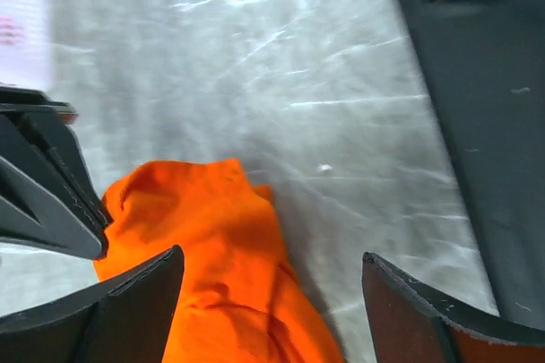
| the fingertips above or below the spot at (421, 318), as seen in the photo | Above. |
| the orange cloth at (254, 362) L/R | Left. |
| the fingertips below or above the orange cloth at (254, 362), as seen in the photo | Above. |
